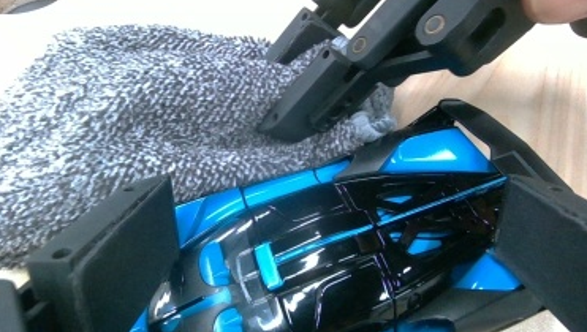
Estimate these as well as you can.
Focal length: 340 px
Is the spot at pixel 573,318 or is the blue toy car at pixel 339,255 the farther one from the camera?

From the camera's viewpoint, the farther of the spot at pixel 573,318 and the blue toy car at pixel 339,255 is the blue toy car at pixel 339,255.

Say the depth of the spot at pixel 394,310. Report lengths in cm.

In this image, the depth of the spot at pixel 394,310 is roughly 8.2 cm.

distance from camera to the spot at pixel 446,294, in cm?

In camera coordinates, the spot at pixel 446,294 has a depth of 8.6 cm.

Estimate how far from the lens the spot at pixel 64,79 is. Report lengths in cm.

The camera sees the spot at pixel 64,79 at a depth of 11.6 cm.

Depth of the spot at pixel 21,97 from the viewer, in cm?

Seen from the camera, the spot at pixel 21,97 lies at a depth of 11.5 cm.

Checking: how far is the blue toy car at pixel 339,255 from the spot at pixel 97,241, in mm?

A string stretched from the blue toy car at pixel 339,255 to the spot at pixel 97,241 would measure 52 mm.

